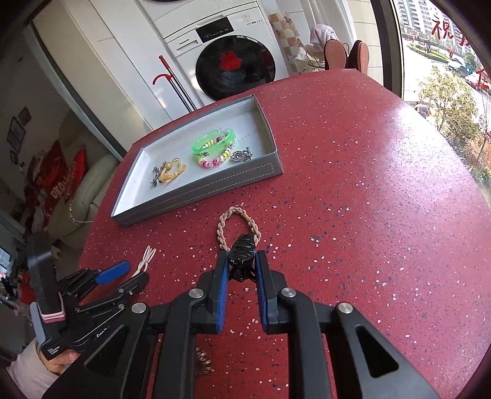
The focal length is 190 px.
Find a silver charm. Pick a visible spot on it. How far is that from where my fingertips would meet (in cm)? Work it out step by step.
Where the fingertips would meet: pixel (241, 261), depth ~ 12.9 cm
Silver charm: pixel (239, 155), depth ~ 26.7 cm
Ahead = object depth - fingertip depth = 26.7 - 12.9 = 13.8 cm
Right of the fingertips ~ -0.2 cm
Down from the fingertips ~ -11.5 cm
Distance = sqrt(ahead**2 + right**2 + down**2) = sqrt(13.8**2 + (-0.2)**2 + (-11.5)**2) = 18.0 cm
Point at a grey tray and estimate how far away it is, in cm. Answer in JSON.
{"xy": [176, 146], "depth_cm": 38.5}
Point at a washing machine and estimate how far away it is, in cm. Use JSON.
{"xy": [229, 53], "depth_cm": 82.6}
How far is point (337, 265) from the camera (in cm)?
14.7
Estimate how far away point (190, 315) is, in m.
0.06
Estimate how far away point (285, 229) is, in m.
0.19
